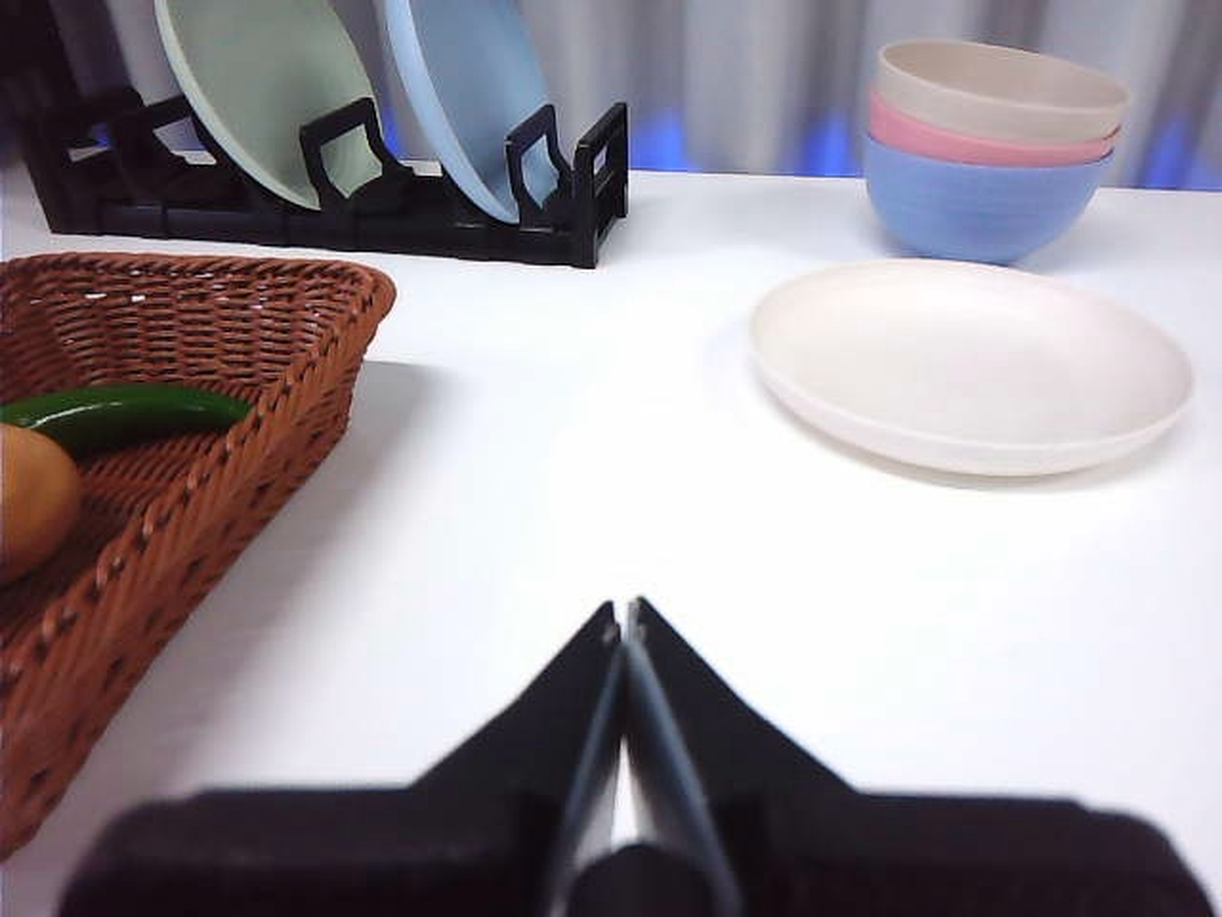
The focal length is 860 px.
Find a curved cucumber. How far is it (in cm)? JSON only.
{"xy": [96, 419], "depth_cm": 35.3}
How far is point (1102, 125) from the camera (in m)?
0.505
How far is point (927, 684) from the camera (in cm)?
27.8
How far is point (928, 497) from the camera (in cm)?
36.4
